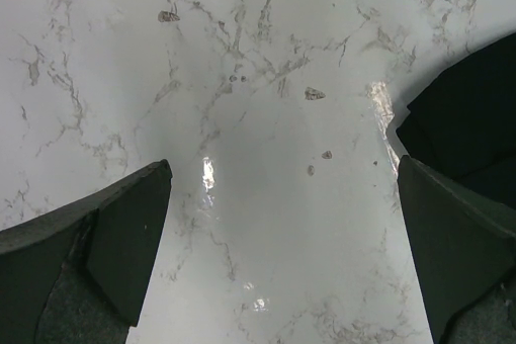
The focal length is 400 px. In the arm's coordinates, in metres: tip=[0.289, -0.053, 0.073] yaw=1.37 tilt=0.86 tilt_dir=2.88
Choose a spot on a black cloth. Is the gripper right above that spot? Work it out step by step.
Black cloth: at (509, 122)
Spot straight below the gripper: (276, 152)
Offset right in the image ≈ 0.127 m
Offset up in the image ≈ 0.016 m
Image right, in the arm's axes = (cos(yaw), sin(yaw)) = (cos(1.37), sin(1.37)) = (0.199, 0.980)
Image up, in the arm's axes = (-sin(yaw), cos(yaw)) = (-0.980, 0.199)
Move = offset right × image right + offset up × image up = 0.127 × (0.199, 0.980) + 0.016 × (-0.980, 0.199) = (0.010, 0.128) m
New position = tip + move = (0.289, -0.053) + (0.010, 0.128) = (0.299, 0.075) m
Distance to move = √(0.010² + 0.128²) = 0.128 m
Lined up (within 0.02 m)? 0.128 ≥ 0.02, so no
